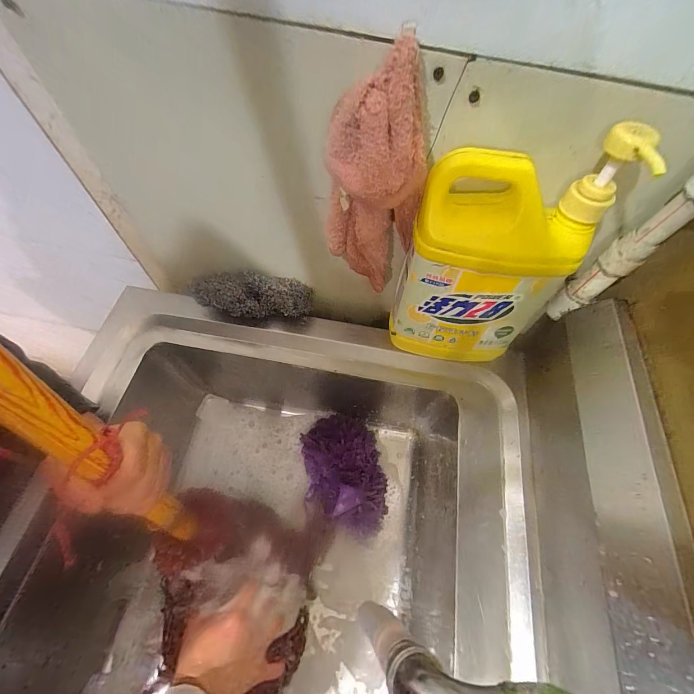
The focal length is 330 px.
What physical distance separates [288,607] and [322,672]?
0.123 meters

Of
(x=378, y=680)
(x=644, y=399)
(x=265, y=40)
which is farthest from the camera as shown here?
(x=378, y=680)

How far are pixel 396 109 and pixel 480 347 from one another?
0.250 metres

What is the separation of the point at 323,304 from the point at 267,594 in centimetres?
39.1

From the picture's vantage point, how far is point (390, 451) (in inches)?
22.91

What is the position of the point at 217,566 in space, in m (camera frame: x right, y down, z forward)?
(-0.165, 0.280, 0.416)

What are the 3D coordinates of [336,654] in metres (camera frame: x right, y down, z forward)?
(-0.015, 0.435, 0.461)

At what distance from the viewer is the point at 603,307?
1.037 ft

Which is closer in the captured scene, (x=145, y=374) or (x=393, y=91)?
(x=393, y=91)

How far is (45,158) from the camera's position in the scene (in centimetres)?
36.3

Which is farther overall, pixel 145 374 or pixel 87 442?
pixel 145 374

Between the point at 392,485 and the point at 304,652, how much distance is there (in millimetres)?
256

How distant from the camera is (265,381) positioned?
0.513 meters

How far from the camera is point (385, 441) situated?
1.921 ft

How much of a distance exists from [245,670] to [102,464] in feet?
1.040

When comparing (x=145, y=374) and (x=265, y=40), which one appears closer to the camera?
(x=265, y=40)

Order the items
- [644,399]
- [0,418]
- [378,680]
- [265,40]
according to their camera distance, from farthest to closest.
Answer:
[378,680] → [644,399] → [265,40] → [0,418]

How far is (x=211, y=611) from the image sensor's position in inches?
15.44

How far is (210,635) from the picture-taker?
380 mm

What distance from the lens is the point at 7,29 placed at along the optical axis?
25.7 cm

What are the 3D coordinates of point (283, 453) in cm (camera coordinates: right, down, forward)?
(-11.3, 18.9, 57.6)

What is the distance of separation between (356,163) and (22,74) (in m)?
0.311

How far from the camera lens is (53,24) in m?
0.253
